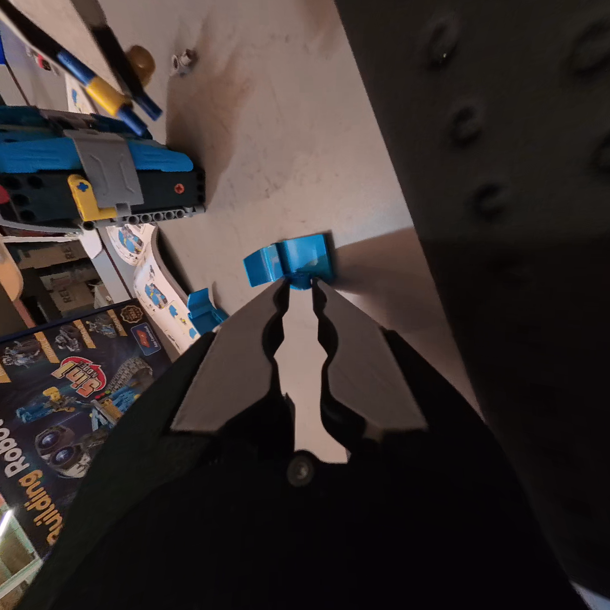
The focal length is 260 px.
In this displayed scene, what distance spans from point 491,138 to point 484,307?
4.9 centimetres

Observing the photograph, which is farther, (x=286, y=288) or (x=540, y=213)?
(x=286, y=288)

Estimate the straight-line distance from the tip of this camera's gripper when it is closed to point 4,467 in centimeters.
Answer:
42.8

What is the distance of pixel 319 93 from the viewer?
0.112 meters

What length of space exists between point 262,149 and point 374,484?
160 mm

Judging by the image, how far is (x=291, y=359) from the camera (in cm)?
20.7

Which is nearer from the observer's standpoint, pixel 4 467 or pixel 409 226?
pixel 409 226

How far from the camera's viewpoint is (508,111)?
64 millimetres

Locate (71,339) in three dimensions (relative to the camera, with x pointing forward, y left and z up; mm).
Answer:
(368, 335, -50)

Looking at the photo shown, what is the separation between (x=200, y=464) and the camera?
2.20 inches

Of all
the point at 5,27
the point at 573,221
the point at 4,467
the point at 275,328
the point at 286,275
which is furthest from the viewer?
the point at 5,27

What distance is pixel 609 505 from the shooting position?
8.2 cm

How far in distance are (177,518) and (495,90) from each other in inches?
4.61

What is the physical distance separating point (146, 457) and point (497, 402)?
115 mm

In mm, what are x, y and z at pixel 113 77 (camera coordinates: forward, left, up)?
(76, 57, 67)

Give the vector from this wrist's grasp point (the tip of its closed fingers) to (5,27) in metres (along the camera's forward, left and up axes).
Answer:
(0.192, 0.403, 0.359)

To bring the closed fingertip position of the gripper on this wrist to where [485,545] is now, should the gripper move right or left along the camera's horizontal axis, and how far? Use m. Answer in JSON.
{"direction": "right", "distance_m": 0.030}

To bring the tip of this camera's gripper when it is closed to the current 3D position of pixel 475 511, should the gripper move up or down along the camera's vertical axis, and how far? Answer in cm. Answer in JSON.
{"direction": "down", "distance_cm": 5.2}

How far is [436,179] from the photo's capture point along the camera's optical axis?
8.2 centimetres

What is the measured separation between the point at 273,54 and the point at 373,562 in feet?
0.584

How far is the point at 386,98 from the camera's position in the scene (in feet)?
0.275

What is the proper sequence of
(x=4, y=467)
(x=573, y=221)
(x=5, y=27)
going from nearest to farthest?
(x=573, y=221) → (x=4, y=467) → (x=5, y=27)

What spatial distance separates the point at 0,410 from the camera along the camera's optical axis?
0.306m

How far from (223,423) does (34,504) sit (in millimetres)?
437

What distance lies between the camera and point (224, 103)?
15.1 centimetres

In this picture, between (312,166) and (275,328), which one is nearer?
(275,328)

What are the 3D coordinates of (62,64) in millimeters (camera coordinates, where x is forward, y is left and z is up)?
(76, 73, 72)
